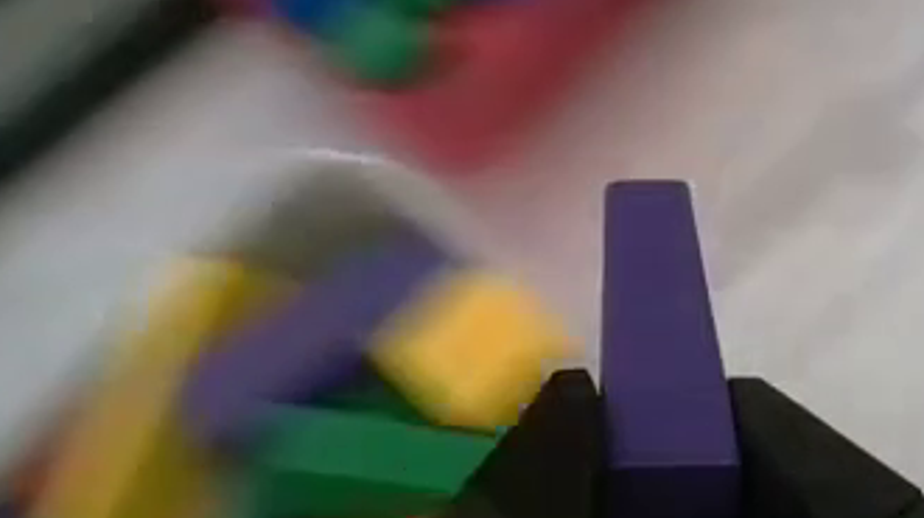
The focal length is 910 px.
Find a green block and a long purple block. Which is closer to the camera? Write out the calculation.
Green block: at (357, 469), depth ≈ 18.8 cm
Long purple block: at (673, 443), depth ≈ 8.5 cm
Depths: 8.5 < 18.8
Answer: long purple block
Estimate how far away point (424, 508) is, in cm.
19.4
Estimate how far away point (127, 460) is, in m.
0.220
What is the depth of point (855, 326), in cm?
27.8
